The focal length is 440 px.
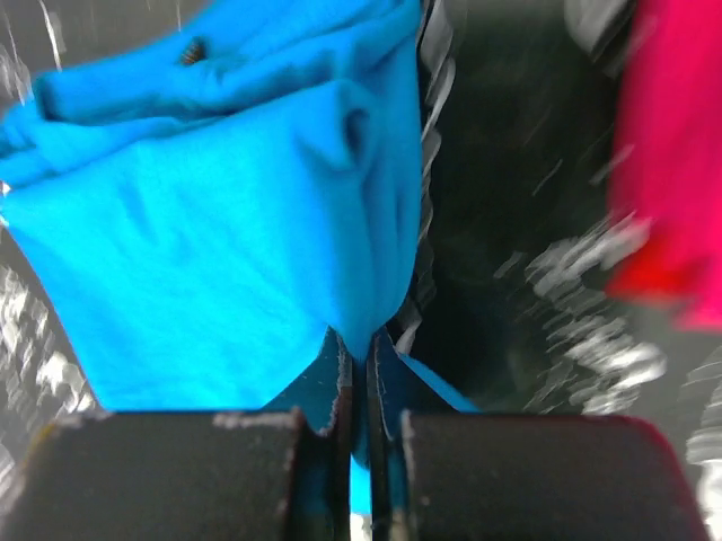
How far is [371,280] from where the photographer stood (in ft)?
0.470

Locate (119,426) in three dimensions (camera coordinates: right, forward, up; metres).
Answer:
(-0.019, 0.034, -0.012)

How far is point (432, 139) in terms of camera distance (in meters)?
0.173

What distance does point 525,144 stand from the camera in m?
0.165

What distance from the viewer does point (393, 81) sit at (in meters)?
0.152

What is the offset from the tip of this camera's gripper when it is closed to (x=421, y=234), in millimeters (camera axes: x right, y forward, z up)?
(25, 38, 36)

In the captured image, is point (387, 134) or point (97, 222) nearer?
point (387, 134)

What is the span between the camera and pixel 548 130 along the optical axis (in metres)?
0.161

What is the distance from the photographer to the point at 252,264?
0.167 m

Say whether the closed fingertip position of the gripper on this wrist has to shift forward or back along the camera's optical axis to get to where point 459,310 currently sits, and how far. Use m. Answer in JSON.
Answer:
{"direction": "forward", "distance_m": 0.046}

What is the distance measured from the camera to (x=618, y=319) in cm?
17.8

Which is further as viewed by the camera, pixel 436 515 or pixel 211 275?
pixel 211 275

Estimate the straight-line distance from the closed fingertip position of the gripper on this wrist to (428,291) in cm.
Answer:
5.6

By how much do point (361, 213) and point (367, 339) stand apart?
0.137ft

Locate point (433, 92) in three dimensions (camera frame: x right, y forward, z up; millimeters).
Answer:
(26, 167, 69)

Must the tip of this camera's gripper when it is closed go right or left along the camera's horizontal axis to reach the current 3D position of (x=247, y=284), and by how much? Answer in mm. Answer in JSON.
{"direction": "left", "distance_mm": 45}

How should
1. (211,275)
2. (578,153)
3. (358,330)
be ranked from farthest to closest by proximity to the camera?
(211,275) > (578,153) > (358,330)

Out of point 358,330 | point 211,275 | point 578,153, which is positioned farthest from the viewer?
point 211,275

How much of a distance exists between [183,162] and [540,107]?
0.429 feet

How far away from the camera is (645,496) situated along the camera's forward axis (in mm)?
30

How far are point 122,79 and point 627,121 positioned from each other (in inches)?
7.87

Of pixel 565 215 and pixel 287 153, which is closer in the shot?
pixel 287 153

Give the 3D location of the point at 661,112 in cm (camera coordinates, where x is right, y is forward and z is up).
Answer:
(9.8, 14.4, 5.4)

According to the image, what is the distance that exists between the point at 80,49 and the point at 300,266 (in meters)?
0.152

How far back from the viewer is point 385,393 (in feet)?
0.283

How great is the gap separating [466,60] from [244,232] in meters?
0.102

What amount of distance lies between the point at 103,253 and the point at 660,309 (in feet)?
0.783
